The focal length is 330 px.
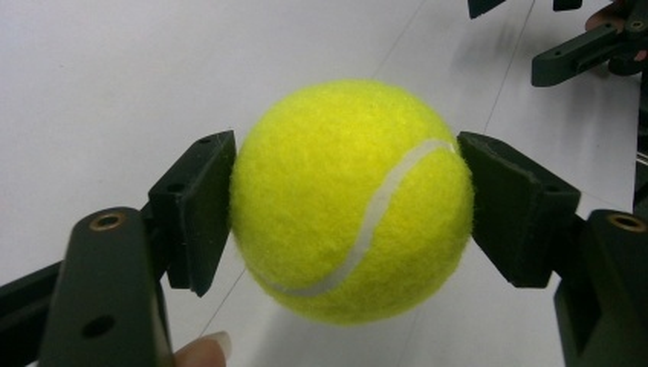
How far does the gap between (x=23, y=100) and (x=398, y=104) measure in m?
0.247

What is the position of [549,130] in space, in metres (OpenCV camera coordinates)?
(0.175, -0.041, 0.255)

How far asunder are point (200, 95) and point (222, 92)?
15 millimetres

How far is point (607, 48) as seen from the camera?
19.2cm

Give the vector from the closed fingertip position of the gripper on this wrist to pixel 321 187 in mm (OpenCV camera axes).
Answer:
(-5, 5, -31)

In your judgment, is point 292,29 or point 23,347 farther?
point 292,29

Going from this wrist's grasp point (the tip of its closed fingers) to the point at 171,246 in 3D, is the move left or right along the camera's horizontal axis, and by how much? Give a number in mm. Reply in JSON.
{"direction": "left", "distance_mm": 41}

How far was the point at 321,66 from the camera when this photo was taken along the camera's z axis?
25.8 centimetres

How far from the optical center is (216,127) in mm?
218

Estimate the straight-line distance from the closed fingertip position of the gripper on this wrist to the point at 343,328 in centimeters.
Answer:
9.9

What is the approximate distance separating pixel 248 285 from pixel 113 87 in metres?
0.165

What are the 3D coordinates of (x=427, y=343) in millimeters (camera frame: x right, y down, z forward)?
(53, 82, 170)

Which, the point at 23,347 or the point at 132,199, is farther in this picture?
the point at 132,199

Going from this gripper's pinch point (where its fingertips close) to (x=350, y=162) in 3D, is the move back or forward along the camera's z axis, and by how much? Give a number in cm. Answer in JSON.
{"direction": "back", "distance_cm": 3.1}

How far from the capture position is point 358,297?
81 millimetres

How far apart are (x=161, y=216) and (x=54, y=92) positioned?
0.210 metres

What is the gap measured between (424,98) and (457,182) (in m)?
0.186

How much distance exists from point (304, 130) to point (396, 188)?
0.086 ft

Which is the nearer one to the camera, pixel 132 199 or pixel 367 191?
pixel 367 191

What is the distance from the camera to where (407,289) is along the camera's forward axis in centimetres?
8.3

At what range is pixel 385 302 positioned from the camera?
0.273 feet

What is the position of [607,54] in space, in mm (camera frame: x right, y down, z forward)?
(166, -76, 193)

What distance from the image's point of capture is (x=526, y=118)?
0.258m

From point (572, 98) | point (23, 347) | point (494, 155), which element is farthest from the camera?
point (572, 98)

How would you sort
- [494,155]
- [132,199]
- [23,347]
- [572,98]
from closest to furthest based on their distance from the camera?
[23,347] → [494,155] → [132,199] → [572,98]

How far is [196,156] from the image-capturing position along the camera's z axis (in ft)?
0.300

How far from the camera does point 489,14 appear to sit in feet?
1.056
